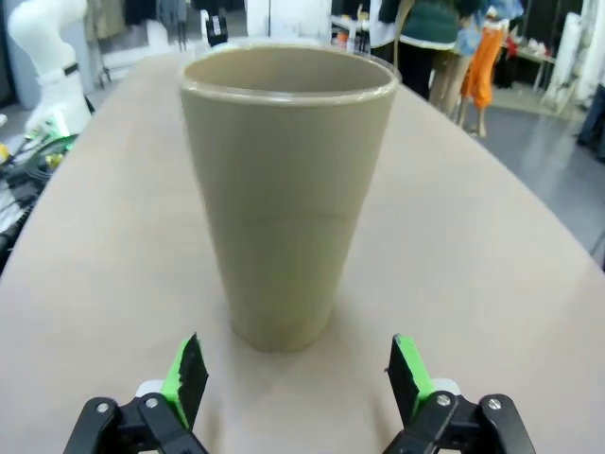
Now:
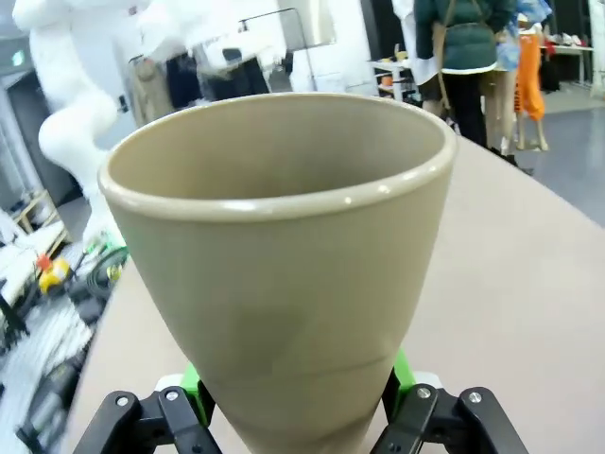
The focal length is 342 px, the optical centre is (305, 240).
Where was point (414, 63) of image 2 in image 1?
[373, 26]
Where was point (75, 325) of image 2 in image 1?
[8, 206]
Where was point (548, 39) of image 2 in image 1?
[512, 40]
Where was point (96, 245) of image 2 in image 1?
[40, 134]
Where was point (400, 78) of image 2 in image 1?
[355, 37]
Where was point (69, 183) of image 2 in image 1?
[7, 89]
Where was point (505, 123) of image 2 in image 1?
[448, 101]
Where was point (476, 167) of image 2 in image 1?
[412, 109]
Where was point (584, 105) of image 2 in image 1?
[533, 108]
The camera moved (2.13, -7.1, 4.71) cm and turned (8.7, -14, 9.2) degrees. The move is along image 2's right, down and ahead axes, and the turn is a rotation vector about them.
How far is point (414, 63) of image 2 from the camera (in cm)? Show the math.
Match in image 1: (373, 26)
Lens distortion: too large to triangulate
Depth ≈ 193.6 cm
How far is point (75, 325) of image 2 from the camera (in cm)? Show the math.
Match in image 1: (8, 206)
Lens distortion: too large to triangulate
Depth ≈ 59.9 cm
